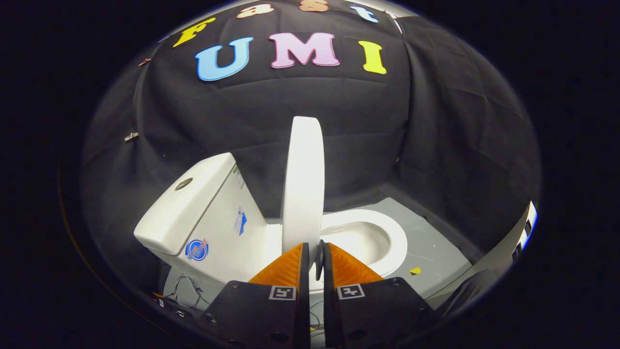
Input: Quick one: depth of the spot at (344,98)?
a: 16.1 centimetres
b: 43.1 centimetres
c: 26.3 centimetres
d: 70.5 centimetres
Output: d: 70.5 centimetres
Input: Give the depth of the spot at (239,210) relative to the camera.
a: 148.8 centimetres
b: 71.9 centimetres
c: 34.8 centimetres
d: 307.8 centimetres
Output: c: 34.8 centimetres
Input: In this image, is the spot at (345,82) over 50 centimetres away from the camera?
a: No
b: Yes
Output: b: Yes
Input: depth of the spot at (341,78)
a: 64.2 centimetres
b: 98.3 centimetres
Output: a: 64.2 centimetres
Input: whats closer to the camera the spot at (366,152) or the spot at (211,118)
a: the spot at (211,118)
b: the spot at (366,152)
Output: a: the spot at (211,118)
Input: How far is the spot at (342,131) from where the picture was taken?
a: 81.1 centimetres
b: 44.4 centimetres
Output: a: 81.1 centimetres
